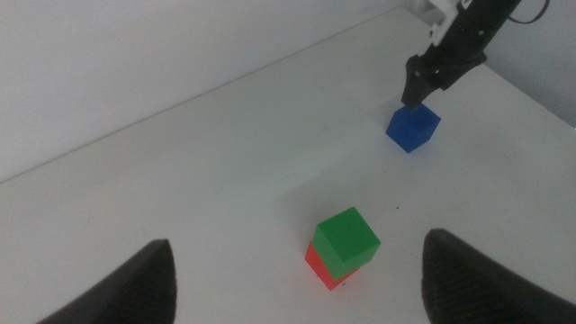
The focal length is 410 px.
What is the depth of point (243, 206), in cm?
56.5
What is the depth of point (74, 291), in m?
0.483
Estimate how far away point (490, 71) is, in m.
0.777
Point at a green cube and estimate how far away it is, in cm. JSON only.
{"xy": [345, 241], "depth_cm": 42.4}
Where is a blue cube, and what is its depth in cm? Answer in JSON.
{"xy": [415, 121], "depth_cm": 61.3}
